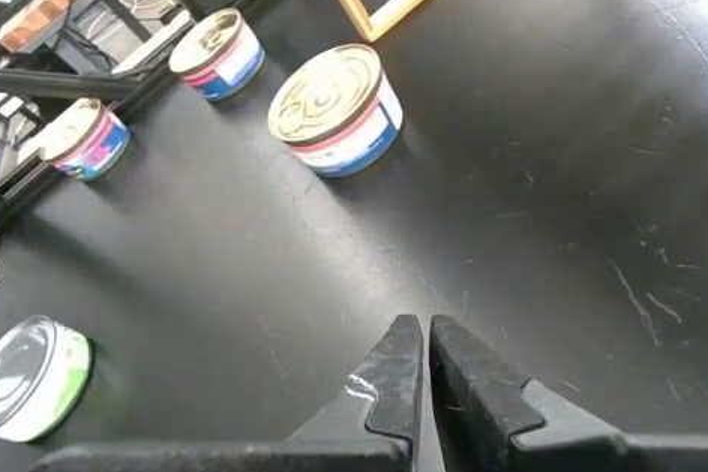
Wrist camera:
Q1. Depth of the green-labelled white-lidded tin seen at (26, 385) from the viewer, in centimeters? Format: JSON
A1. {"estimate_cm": 33.1}

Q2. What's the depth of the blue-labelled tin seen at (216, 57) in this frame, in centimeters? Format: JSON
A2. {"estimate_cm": 45.7}

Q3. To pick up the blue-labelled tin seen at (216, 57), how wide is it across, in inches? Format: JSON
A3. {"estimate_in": 3.1}

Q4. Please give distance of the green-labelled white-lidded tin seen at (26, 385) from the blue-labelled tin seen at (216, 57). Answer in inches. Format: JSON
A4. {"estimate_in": 12.4}

